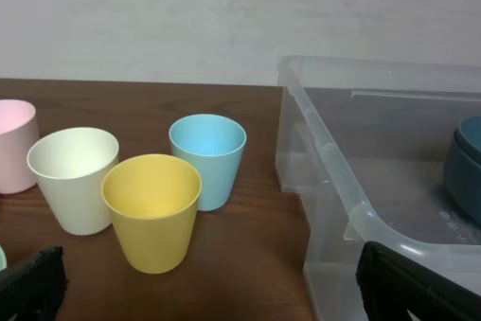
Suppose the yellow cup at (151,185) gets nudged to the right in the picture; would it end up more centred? yes
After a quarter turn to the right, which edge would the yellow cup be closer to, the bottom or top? top
